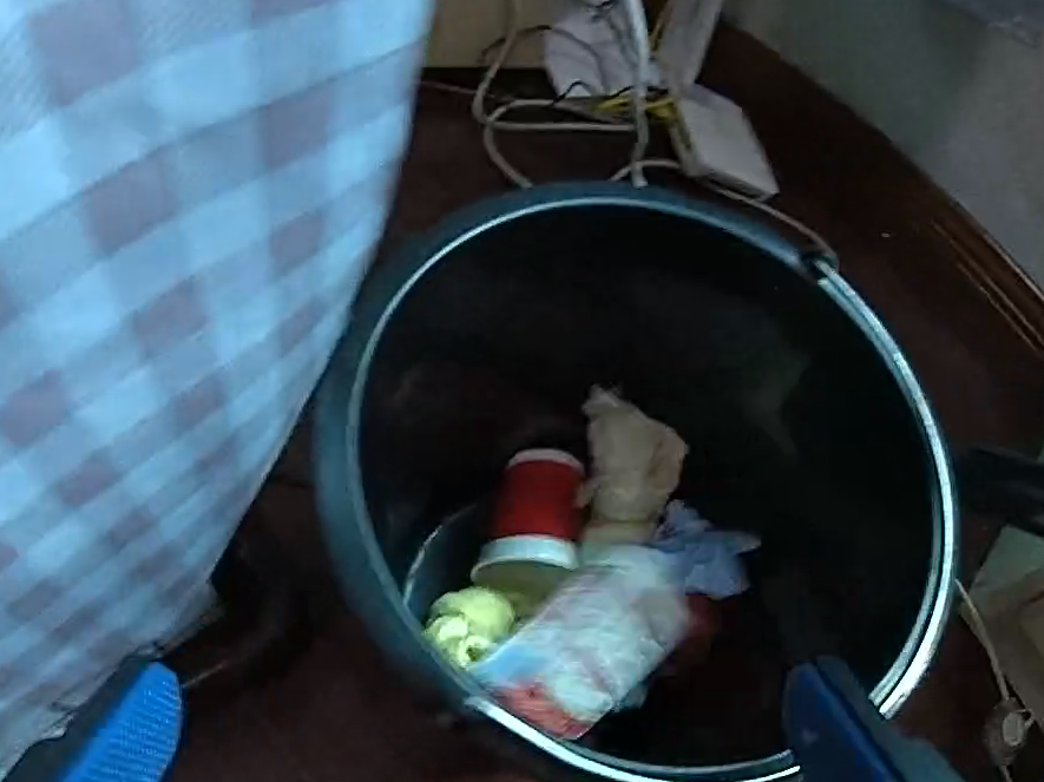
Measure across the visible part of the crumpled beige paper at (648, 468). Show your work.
Actual span ~ 5.3 cm
Edge pixels: (590, 468), (684, 468)
Span in the image = 684 - 590 = 94 px
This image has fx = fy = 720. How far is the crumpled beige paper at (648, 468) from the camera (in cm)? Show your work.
Distance from the camera = focal length * actual span / span in the image = 720 * 5.3 / 94 = 40.6 cm
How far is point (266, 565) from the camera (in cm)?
34.7
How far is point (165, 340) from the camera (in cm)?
12.6
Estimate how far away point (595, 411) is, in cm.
39.0
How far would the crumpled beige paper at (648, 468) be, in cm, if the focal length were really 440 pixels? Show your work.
Distance from the camera = focal length * actual span / span in the image = 440 * 5.3 / 94 = 24.8 cm
